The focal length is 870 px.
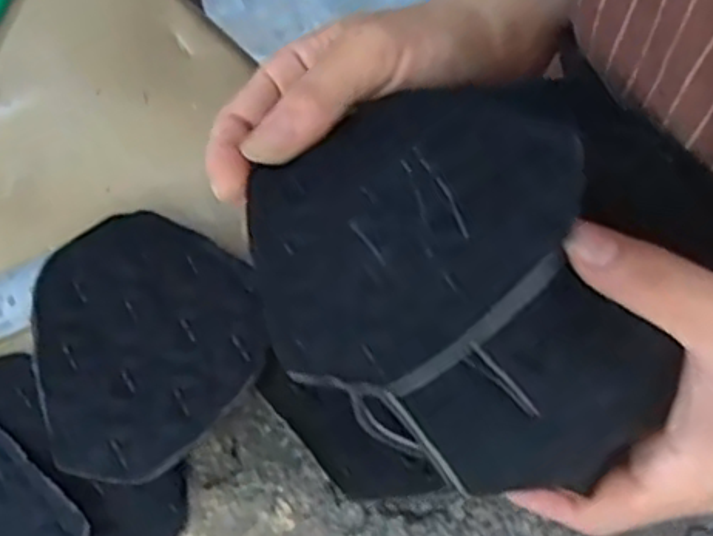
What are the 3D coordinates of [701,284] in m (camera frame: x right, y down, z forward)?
(0.098, 0.005, 0.244)

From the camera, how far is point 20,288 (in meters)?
0.358

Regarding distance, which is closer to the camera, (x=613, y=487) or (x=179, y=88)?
(x=613, y=487)

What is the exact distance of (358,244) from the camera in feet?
0.817

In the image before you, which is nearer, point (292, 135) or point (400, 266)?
point (400, 266)

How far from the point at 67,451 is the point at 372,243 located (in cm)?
14.9

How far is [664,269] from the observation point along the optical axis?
246 mm

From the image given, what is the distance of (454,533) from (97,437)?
0.438 ft

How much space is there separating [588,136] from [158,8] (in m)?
0.209

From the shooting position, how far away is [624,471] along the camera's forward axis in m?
0.263

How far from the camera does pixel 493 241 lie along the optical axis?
0.228 meters

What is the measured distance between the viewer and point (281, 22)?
1087mm

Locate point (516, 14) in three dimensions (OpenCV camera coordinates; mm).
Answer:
(60, -95, 319)

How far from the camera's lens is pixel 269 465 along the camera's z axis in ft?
1.074

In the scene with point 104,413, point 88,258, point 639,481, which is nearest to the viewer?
point 639,481

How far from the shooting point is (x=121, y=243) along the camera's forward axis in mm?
357

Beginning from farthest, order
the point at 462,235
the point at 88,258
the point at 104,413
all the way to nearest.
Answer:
the point at 88,258, the point at 104,413, the point at 462,235

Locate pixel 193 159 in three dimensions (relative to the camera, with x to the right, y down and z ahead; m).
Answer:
(-0.069, -0.046, 0.366)

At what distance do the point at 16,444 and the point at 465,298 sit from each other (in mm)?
195

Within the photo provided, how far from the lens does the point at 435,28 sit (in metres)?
0.296

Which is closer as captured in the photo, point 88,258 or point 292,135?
point 292,135

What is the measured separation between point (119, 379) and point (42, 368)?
0.033 meters

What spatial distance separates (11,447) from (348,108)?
177 mm
